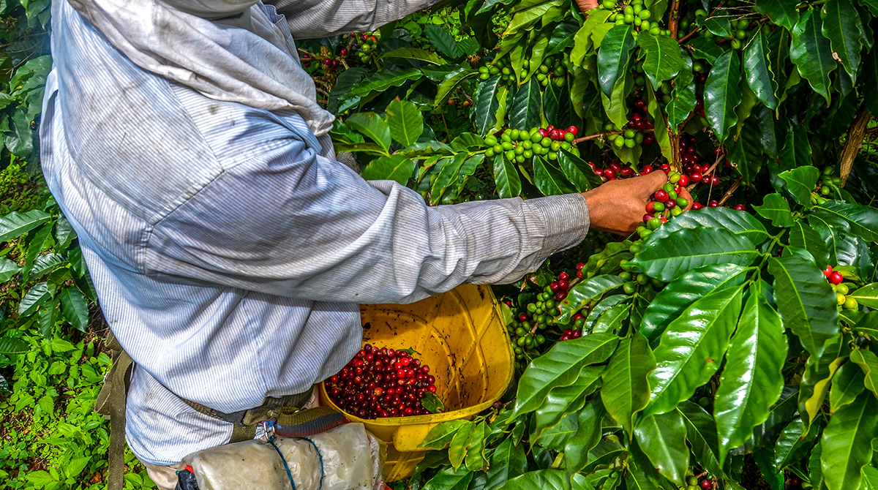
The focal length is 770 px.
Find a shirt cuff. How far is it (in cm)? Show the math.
Location: (561, 220)
Opposite edges: (553, 196), (570, 247)
Size in pixels = sqrt((570 - 553)^2 + (247 - 196)^2) = 54 px
True size: about 7.4 cm
Depth = focal length * true size / size in pixels = 770 * 7.4 / 54 = 105.5 cm
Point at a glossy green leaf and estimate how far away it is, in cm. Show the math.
Location: (750, 372)
Opposite edges: (723, 460), (767, 284)
Size in pixels = sqrt((767 - 723)^2 + (460 - 284)^2) = 181 px
True size: about 17.3 cm
Depth = focal length * true size / size in pixels = 770 * 17.3 / 181 = 73.6 cm
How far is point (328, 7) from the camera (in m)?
1.245
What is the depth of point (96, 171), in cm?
87.6
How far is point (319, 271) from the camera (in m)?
0.952
